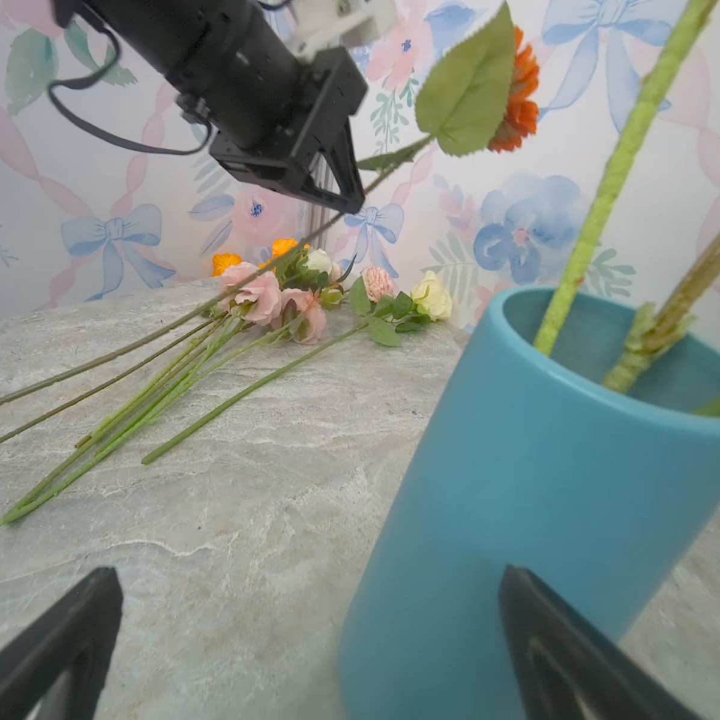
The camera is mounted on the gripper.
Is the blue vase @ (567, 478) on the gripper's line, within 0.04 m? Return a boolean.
false
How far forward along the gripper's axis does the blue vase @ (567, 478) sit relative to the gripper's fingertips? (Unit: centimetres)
1.5 cm
